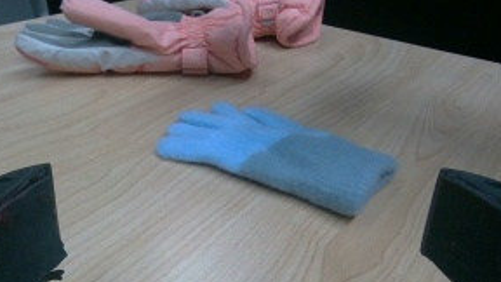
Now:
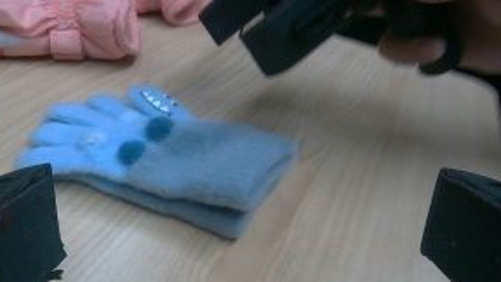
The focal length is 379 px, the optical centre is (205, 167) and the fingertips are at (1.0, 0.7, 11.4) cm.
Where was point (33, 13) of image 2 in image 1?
[170, 35]
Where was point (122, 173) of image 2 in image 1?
[242, 162]
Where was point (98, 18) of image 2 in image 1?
[223, 36]
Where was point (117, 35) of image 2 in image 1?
[239, 50]
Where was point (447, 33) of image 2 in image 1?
out of view
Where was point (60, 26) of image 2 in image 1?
[190, 45]
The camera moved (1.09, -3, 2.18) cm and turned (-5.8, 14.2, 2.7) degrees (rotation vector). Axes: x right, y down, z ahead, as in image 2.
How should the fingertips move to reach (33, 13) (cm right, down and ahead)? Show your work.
Match in image 1: (170, 35)
Lens distortion: small
With the camera's turn undone = (170, 35) rotated by (5.8, -14.2, -2.7) degrees = (59, -15)
Shift in y = -15 - 13 = -28 px
Pixels from centre = -15 - 167 = -182 px
Depth = (focal length * move down - pixels from centre * move ahead) / shift = (379 * (-3) - (-182) * 2.18) / (-28) = (-1137 - (-396.76)) / (-28) = -740.24 / (-28) = 26.4 cm
Right of the camera: about -12.1 cm
Down from the camera: about -10.9 cm
From the fingertips = (right, down, depth) - fingertips = (-12.1, -10.9, 26.4) - (1.0, 0.7, 11.4) = (-13.1, -11.6, 15.0) cm
Between the fingers? no
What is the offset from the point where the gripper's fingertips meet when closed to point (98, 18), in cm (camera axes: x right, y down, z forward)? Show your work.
Match in image 1: (223, 36)
Lens distortion: small
With the camera's turn undone = (223, 36) rotated by (5.8, -14.2, -2.7) degrees = (119, -11)
Shift in y = -11 - 18 = -29 px
Pixels from centre = -11 - 167 = -178 px
Depth = (focal length * move down - pixels from centre * move ahead) / shift = (379 * (-3) - (-178) * 2.18) / (-29) = (-1137 - (-388.04)) / (-29) = -748.96 / (-29) = 25.8 cm
Right of the camera = (x - centre x) * depth / focal length = (98 - 205) * 25.8 / 379 = -7.3 cm
Down from the camera = (y - centre y) * depth / focal length = (18 - 167) * 25.8 / 379 = -10.1 cm
From the fingertips = (right, down, depth) - fingertips = (-7.3, -10.1, 25.8) - (1.0, 0.7, 11.4) = (-8.3, -10.8, 14.4) cm
Between the fingers? no
